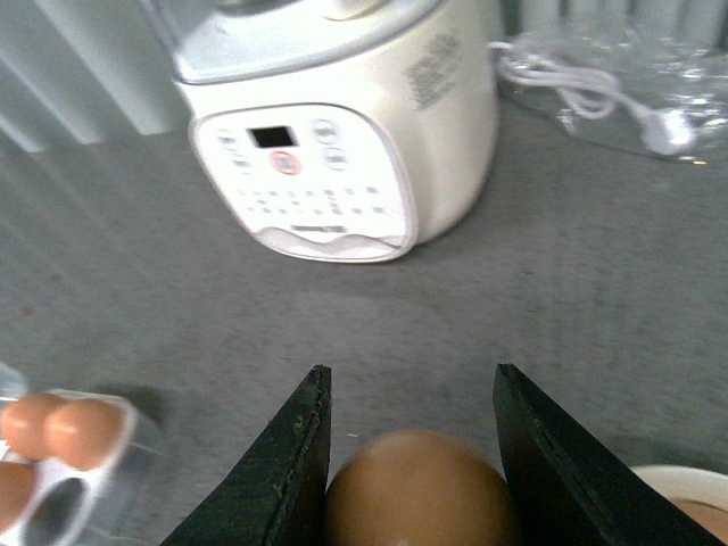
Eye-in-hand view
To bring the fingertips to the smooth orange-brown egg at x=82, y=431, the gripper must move 182 mm to the left, 149 mm down and 114 mm forward.
